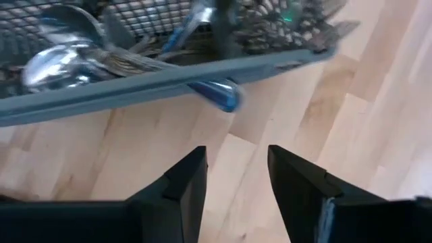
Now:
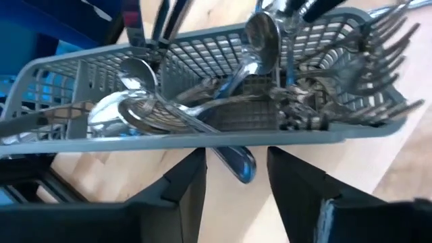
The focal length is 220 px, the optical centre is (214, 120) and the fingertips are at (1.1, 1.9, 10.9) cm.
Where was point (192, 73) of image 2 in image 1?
[129, 30]
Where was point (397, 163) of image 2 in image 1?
[314, 97]
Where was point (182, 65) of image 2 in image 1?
[119, 20]
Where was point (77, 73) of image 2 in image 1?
out of view
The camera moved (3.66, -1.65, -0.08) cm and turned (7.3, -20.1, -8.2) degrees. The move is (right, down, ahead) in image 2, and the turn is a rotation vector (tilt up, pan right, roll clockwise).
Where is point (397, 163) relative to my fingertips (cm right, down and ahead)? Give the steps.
Same point in image 1: (314, 97)
Lens distortion: small
Without the rotation = (314, 97) rotated by (-7.3, 20.1, 8.2) degrees = (431, 148)
Parallax in x = 431 - 397 = 34 px
Pixels from centre = 431 - 214 = 217 px
Depth = (focal length × move right - pixels from centre × move ahead) / parallax = (220 × 3.66 - 217 × (-0.08)) / 34 = (805.2 - (-17.36)) / 34 = 822.56 / 34 = 24.2 cm
Right of the camera ≈ 20.4 cm
Down from the camera ≈ 4.8 cm
Offset = (right, down, depth) - fingertips = (20.4, 4.8, 24.2) - (1.1, 1.9, 10.9) = (19.3, 2.9, 13.3) cm
Between the fingers? no
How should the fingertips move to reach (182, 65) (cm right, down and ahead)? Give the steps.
Same point in image 1: (119, 20)
Lens distortion: small
Without the rotation = (119, 20) rotated by (-7.3, 20.1, 8.2) degrees = (215, 52)
Parallax in x = 215 - 182 = 33 px
Pixels from centre = 215 - 214 = 1 px
Depth = (focal length × move right - pixels from centre × move ahead) / parallax = (220 × 3.66 - 1 × (-0.08)) / 33 = (805.2 - (-0.08)) / 33 = 805.28 / 33 = 24.4 cm
Right of the camera = (x - centre x) × depth / focal length = (182 - 214) × 24.4 / 220 = -3.5 cm
Down from the camera = (y - centre y) × depth / focal length = (65 - 120) × 24.4 / 220 = -6.1 cm
Offset = (right, down, depth) - fingertips = (-3.5, -6.1, 24.4) - (1.1, 1.9, 10.9) = (-4.6, -8.0, 13.5) cm
Between the fingers? no
